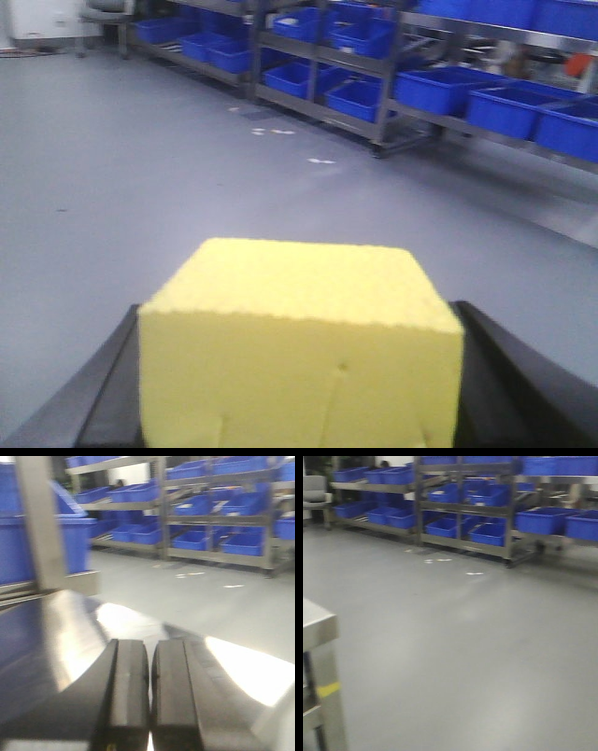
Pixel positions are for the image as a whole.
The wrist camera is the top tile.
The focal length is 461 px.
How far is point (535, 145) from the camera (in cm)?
219.9
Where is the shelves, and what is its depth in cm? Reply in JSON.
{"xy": [374, 56], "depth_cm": 305.6}
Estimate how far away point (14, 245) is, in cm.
181.9
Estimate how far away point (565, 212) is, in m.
2.44
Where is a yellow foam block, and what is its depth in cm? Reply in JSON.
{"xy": [299, 335], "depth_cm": 7.7}
